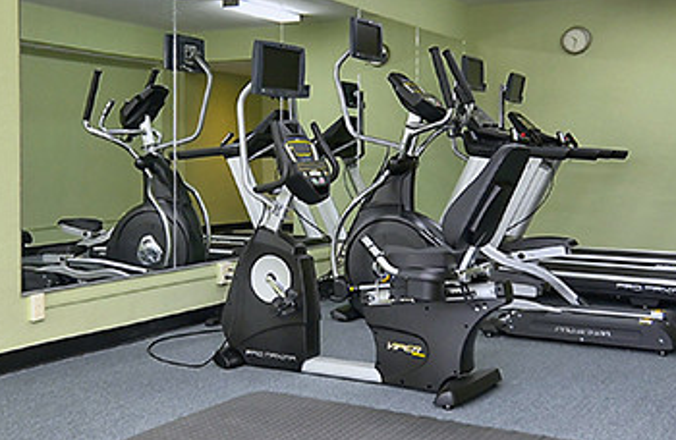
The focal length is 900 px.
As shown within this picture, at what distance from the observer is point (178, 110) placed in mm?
5359

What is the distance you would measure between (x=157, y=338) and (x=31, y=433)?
1.82 m

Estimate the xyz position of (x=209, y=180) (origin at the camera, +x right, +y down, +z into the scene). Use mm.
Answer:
(-843, -258, 5819)

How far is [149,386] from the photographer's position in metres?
4.05

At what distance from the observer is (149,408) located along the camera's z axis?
12.2 feet

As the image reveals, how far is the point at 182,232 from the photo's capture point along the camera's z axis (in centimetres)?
543

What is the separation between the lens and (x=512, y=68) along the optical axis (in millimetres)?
9670

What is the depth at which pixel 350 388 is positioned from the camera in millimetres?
4143

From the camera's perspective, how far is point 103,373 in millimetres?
4263

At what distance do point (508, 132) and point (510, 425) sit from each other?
7.18 feet

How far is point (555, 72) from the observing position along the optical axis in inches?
371

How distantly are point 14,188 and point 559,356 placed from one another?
2.96 meters

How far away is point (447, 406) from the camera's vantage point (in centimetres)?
383

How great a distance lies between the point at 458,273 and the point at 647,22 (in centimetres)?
581

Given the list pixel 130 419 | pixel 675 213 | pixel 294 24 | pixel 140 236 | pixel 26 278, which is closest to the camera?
pixel 130 419

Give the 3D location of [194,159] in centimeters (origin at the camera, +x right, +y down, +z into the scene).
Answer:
(-89, -37, 550)

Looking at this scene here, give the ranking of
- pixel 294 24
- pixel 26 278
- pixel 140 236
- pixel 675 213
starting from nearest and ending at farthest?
1. pixel 26 278
2. pixel 140 236
3. pixel 294 24
4. pixel 675 213

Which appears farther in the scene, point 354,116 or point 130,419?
point 354,116

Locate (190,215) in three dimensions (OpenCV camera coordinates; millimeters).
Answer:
(-920, -30, 5531)

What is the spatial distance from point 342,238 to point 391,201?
1.99 ft

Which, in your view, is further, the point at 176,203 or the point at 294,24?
the point at 294,24

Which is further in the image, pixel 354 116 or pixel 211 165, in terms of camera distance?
pixel 354 116

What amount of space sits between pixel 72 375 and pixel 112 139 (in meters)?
1.43
